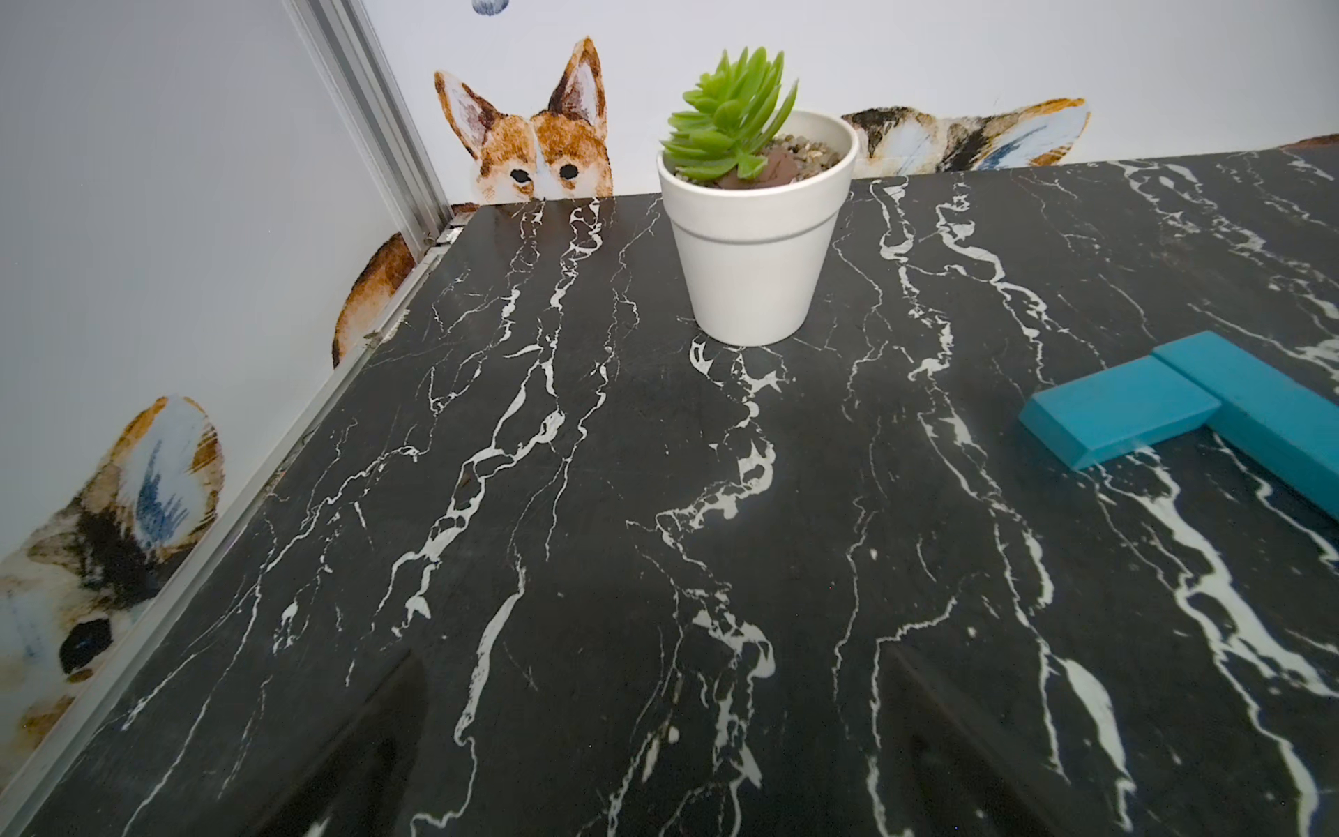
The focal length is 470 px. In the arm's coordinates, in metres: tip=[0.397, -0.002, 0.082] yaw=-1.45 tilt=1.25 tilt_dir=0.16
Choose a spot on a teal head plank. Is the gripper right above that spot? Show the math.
Teal head plank: pixel (1109, 413)
Spot straight below the gripper: (682, 753)
Error right in the image ≈ 0.177 m
Error up in the image ≈ 0.098 m
Image right, in the arm's axes = (cos(yaw), sin(yaw)) = (cos(-1.45), sin(-1.45)) = (0.121, -0.993)
Image up, in the arm's axes = (-sin(yaw), cos(yaw)) = (0.993, 0.121)
Move = error right · image right + error up · image up = 0.177 · (0.121, -0.993) + 0.098 · (0.993, 0.121) = (0.119, -0.164) m
New position = tip + move = (0.397, -0.002) + (0.119, -0.164) = (0.516, -0.166) m
Distance to move = √(0.119² + (-0.164)²) = 0.203 m
Lined up (within 0.02 m)? 0.203 ≥ 0.02, so no
